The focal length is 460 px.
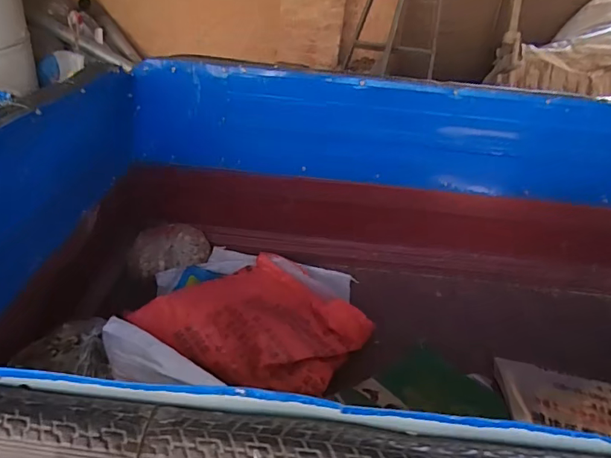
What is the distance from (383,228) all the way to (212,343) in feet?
3.01

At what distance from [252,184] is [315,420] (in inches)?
54.69

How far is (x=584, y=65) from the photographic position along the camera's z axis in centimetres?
217.7

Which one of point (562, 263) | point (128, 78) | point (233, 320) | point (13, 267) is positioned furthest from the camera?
point (562, 263)

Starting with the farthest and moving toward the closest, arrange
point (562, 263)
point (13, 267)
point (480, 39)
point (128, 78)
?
point (480, 39)
point (562, 263)
point (128, 78)
point (13, 267)

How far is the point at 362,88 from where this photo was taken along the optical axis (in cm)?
126.6

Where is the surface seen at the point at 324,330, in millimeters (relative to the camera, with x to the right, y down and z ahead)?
(45, 254, 1165)

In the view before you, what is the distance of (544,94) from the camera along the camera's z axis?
1255 millimetres

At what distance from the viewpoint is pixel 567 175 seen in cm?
140.7

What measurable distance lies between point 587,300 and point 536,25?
4.597 feet

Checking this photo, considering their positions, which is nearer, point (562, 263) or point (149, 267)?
point (149, 267)

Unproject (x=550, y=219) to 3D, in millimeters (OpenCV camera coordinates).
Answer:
(778, -29, 1526)

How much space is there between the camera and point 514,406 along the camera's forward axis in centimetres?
109.7

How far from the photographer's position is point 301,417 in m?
0.32

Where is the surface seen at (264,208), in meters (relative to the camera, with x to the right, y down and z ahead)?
(-0.153, -0.074, 1.707)

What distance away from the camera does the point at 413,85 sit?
125.3 centimetres

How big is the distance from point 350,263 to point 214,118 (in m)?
0.62

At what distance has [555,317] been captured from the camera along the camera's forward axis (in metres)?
1.41

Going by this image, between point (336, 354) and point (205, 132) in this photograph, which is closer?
point (336, 354)

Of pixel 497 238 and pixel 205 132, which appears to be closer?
pixel 205 132

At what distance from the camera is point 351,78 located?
1270mm

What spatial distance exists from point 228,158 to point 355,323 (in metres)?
0.61

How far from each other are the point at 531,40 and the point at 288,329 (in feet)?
6.41
